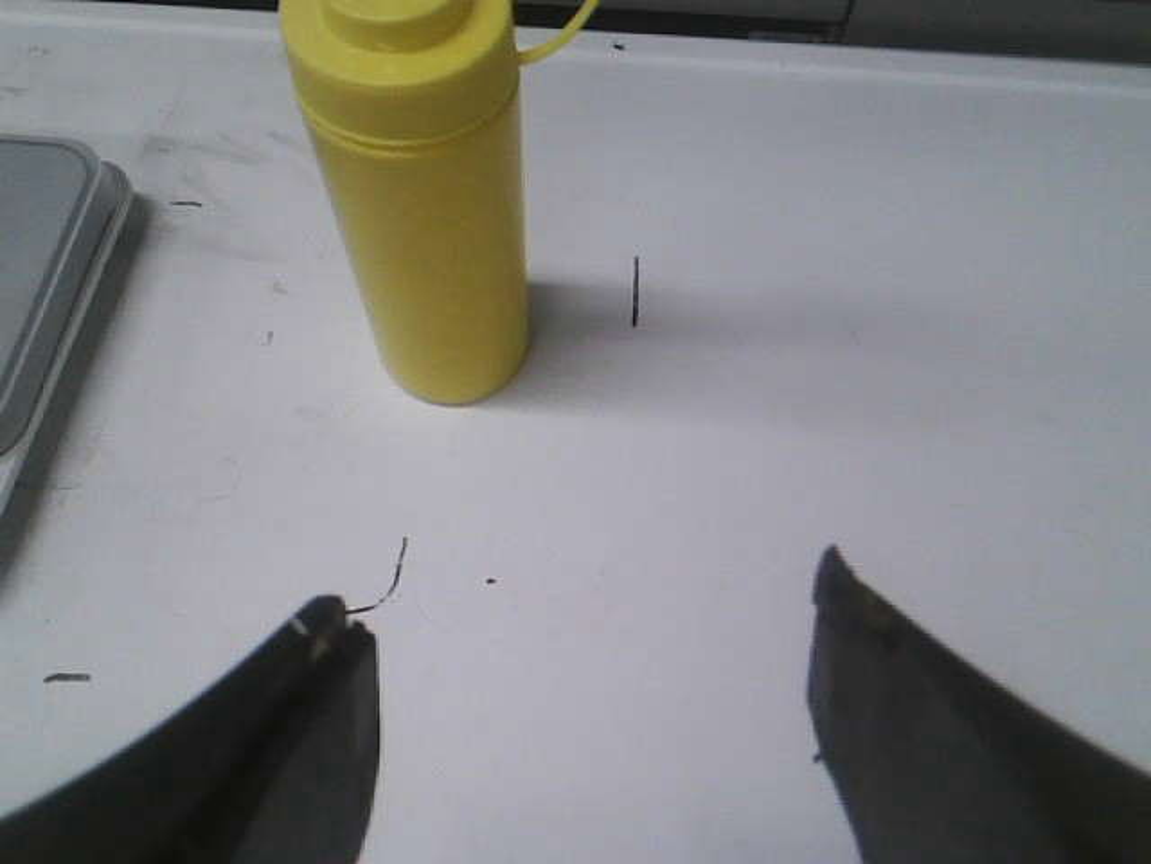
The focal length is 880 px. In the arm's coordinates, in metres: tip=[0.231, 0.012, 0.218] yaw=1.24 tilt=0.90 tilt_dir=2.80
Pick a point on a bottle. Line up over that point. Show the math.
Bottle: at (405, 81)
Spot straight below the gripper: (593, 831)
Gap right in the image: about -0.042 m
Gap up in the image: about 0.151 m
Image right, in the arm's axes = (cos(yaw), sin(yaw)) = (cos(1.24), sin(1.24)) = (0.325, 0.946)
Image up, in the arm's axes = (-sin(yaw), cos(yaw)) = (-0.946, 0.325)
Move = gap right * image right + gap up * image up = -0.042 * (0.325, 0.946) + 0.151 * (-0.946, 0.325) = (-0.156, 0.009) m
Target = tip + move = (0.231, 0.012) + (-0.156, 0.009) = (0.075, 0.021) m
Distance to move = sqrt((-0.156)^2 + 0.009^2) = 0.156 m
Already lined up (within 0.02 m)? 0.156 >= 0.02, so no
